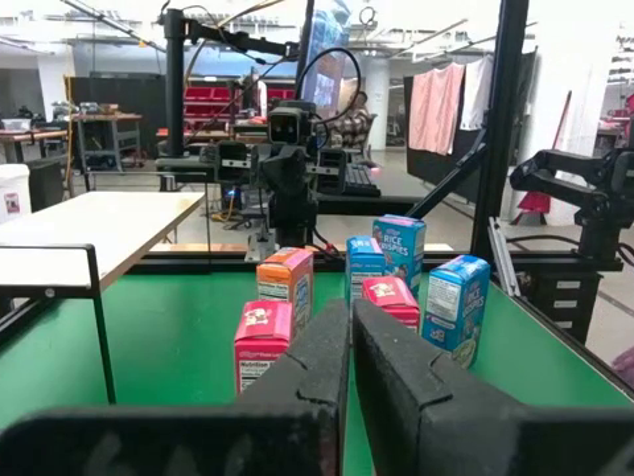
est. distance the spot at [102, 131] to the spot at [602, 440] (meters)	5.290
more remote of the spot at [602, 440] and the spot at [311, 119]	spot at [311, 119]
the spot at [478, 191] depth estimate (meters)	0.785
